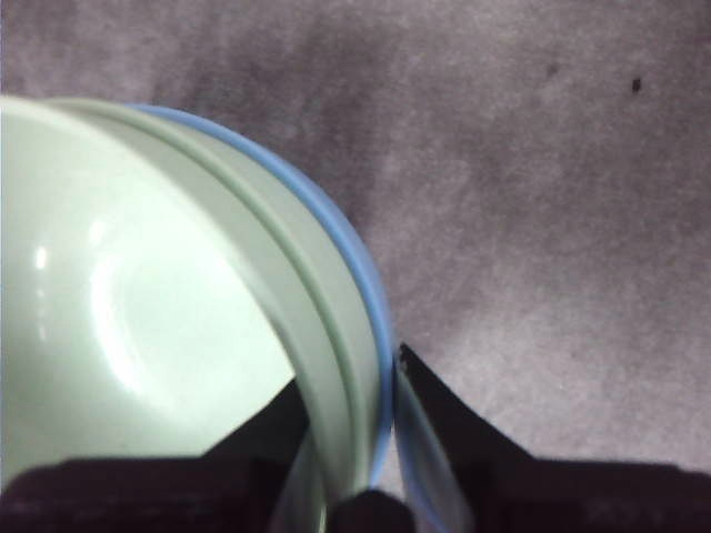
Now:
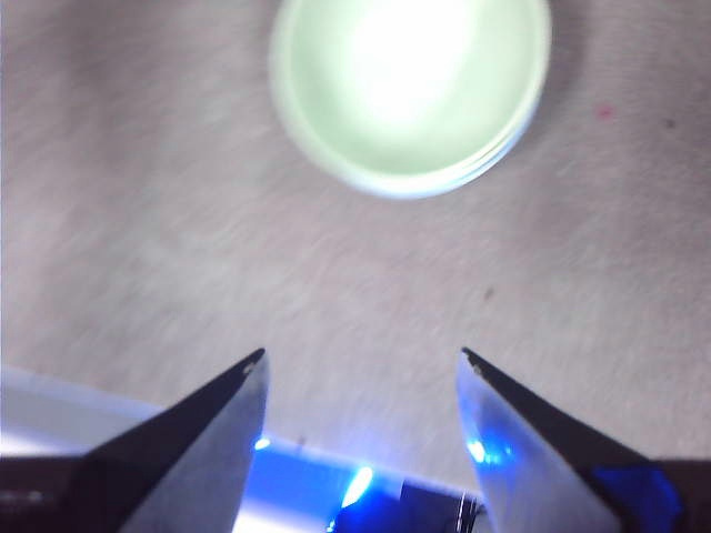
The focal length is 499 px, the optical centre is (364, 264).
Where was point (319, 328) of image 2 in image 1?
out of view
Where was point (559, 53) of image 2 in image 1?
out of view
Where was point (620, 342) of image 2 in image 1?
out of view
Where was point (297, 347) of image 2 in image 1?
out of view
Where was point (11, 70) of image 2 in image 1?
out of view
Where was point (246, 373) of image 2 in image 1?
on the gripper
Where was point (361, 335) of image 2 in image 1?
out of view
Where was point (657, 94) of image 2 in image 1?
out of view
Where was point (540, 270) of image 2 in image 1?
out of view
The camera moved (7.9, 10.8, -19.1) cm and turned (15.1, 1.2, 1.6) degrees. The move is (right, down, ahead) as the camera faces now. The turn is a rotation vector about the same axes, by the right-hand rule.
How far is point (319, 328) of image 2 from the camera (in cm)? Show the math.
Match in image 1: out of view, so can't triangulate
Depth by eye ≈ 34.4 cm
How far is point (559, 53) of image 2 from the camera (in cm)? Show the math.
Match in image 1: out of view, so can't triangulate
Depth by eye ≈ 31.8 cm
